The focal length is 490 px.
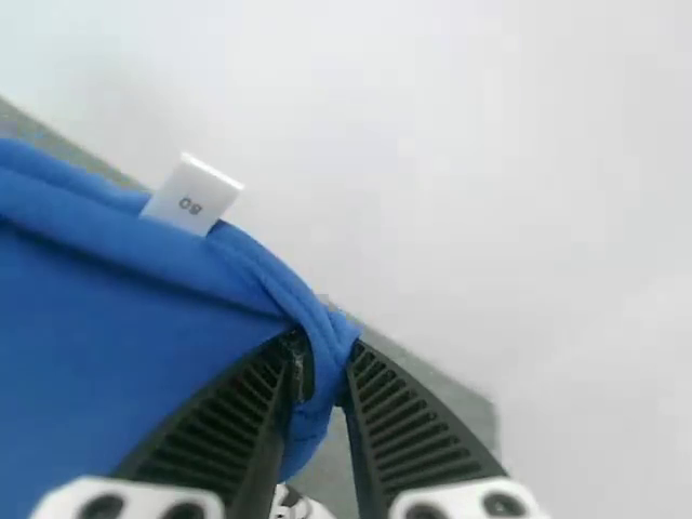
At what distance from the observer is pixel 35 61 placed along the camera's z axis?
0.556 meters

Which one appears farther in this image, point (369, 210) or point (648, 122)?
point (369, 210)

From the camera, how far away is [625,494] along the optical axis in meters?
0.521

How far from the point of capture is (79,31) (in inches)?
20.87

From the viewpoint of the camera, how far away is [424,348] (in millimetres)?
706

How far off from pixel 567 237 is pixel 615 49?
206mm

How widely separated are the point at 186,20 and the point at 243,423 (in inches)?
20.47

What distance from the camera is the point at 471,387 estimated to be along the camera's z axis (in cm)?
72.0

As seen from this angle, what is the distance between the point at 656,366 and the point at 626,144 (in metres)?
0.258

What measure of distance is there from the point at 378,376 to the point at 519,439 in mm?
650

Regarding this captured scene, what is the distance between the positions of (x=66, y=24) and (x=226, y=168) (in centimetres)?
22.2

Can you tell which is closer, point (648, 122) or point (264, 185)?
point (648, 122)

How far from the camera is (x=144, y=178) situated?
62.5cm

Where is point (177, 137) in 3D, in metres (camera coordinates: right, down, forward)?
(-0.213, -0.146, 0.583)

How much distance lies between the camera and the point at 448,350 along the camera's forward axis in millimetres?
705

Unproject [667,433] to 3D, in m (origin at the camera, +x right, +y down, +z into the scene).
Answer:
(0.328, 0.182, 0.514)

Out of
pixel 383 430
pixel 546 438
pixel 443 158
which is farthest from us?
pixel 546 438

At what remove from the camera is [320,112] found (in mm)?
535

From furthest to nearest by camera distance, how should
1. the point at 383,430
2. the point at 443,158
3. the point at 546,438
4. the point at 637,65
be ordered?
the point at 546,438 > the point at 443,158 > the point at 637,65 > the point at 383,430

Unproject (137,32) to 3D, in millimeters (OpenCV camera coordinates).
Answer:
(-232, -241, 518)

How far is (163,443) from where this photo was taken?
8.6 cm

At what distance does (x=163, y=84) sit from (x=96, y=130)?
116 millimetres

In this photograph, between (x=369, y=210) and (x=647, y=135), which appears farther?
(x=369, y=210)
